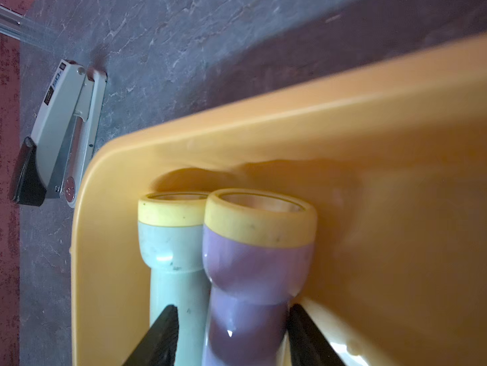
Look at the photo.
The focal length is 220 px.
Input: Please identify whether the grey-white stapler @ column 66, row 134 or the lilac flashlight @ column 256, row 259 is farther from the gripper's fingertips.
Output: The grey-white stapler
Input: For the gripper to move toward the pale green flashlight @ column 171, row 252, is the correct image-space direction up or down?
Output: Up
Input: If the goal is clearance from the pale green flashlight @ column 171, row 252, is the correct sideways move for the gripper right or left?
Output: Right
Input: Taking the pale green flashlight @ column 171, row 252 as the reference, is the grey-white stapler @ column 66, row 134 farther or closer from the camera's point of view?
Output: Farther
